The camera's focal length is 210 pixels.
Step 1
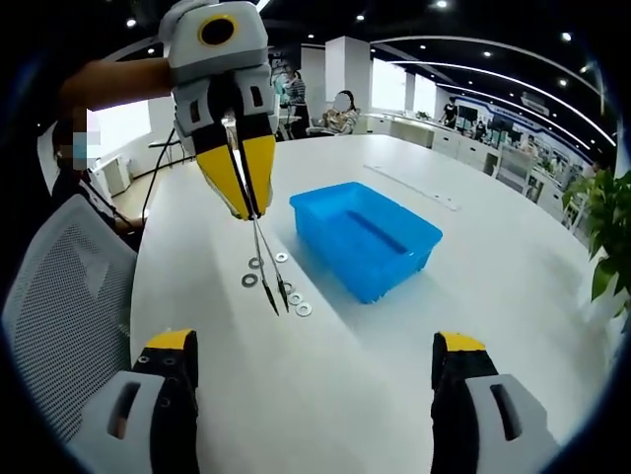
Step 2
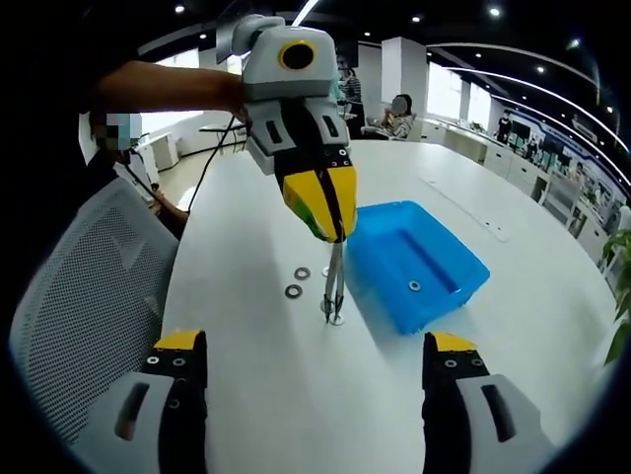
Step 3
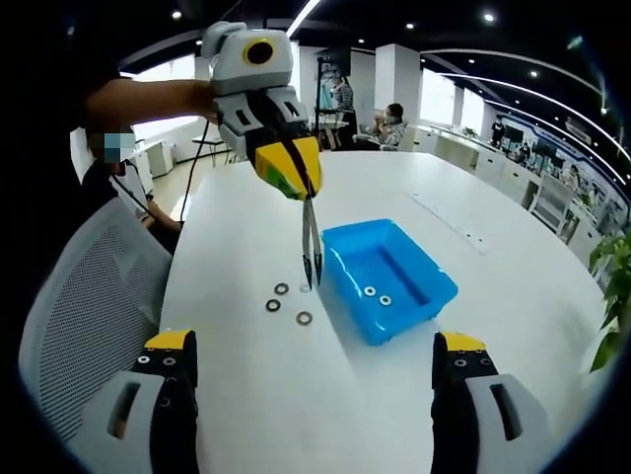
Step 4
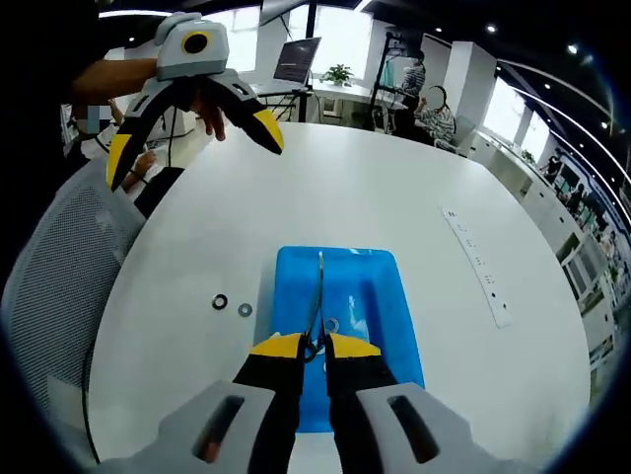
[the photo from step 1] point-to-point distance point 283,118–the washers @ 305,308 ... 2288 mm
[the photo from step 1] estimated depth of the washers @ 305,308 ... 199 mm
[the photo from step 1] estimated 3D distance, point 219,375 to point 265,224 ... 228 mm
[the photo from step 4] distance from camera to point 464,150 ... 2743 mm
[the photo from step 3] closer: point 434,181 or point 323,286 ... point 323,286
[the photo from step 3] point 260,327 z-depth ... 226 mm
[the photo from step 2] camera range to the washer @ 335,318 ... 201 mm
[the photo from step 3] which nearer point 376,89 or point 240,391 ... point 240,391
